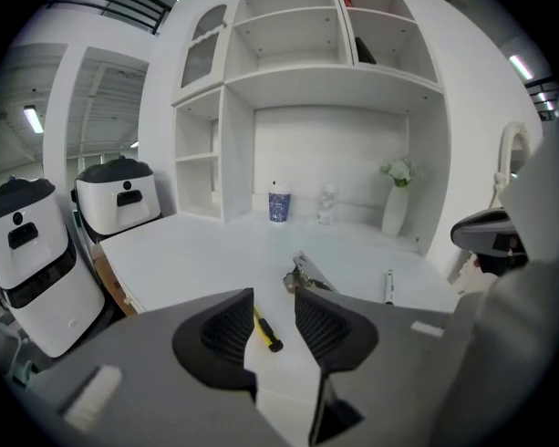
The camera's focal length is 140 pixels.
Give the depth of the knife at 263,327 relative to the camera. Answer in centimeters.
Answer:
14.4
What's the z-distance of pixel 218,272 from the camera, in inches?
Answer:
9.7
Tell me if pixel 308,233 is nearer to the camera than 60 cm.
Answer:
yes
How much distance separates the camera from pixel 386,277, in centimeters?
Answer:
24.2
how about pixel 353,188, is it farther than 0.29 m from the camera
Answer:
yes
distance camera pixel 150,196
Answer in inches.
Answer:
27.7
